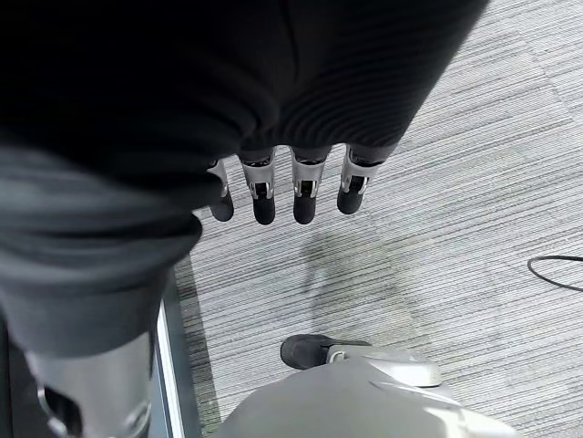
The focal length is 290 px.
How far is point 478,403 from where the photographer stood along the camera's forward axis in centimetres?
51.3

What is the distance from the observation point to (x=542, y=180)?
0.55 metres

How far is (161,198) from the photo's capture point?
0.211ft

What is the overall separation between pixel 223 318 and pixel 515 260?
0.57 metres

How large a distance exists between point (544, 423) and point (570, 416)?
0.157 feet

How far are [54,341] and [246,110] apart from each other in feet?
0.23

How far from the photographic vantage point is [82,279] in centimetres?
6.4

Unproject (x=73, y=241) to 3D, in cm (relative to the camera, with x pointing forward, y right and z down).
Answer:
(6.1, -4.3, 0.2)

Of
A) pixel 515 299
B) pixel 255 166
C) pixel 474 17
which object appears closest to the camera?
pixel 474 17

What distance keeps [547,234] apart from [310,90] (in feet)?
2.23

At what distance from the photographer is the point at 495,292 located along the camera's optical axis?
53.6 centimetres

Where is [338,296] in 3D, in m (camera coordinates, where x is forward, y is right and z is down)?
(0.568, 0.119, 0.124)

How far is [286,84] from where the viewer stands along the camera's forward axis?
6.7 cm

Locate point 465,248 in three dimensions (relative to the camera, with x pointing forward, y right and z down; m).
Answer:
(0.553, 0.357, 0.030)

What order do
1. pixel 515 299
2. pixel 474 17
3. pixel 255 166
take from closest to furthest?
pixel 474 17
pixel 255 166
pixel 515 299

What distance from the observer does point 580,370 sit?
0.50 meters

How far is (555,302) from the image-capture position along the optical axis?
1.708ft

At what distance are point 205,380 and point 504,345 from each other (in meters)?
0.55

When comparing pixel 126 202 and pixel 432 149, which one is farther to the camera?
pixel 432 149

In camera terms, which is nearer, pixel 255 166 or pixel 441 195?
pixel 255 166

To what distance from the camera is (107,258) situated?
0.07m

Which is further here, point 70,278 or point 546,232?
point 546,232
